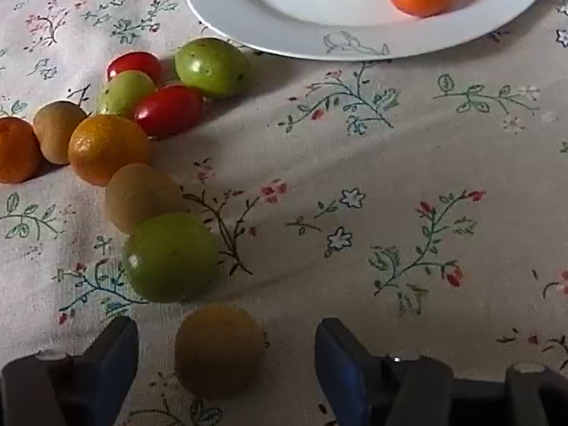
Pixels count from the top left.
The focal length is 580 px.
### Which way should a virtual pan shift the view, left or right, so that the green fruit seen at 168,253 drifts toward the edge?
right

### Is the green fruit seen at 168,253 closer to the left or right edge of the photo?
left

